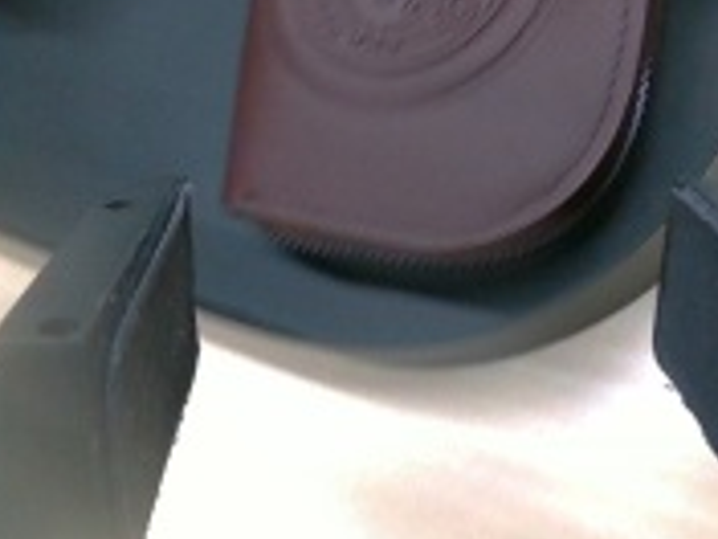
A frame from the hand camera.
I need to know which of the spot at (618,271) and the spot at (83,38) is farther from the camera.
the spot at (83,38)
please estimate depth for the spot at (654,532)
160 millimeters
How far away does the spot at (573,447) sit from the point where this was shot?
169 millimeters
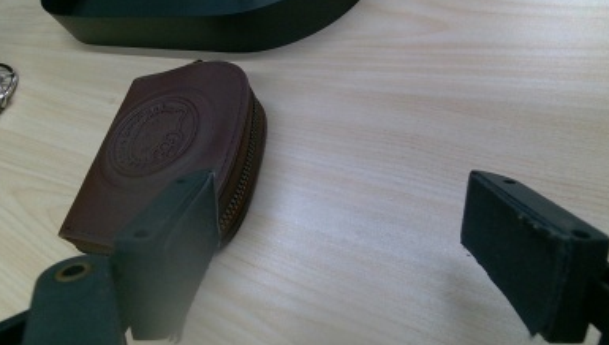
I need to know which of the spot at (503,312) and the spot at (351,151) is farther from the camera.
the spot at (351,151)
please estimate depth for the brown zipped leather pouch seen at (165,147)
162 millimeters
How far away does the spot at (487,217) sit from the point where this was shot?
86 millimeters
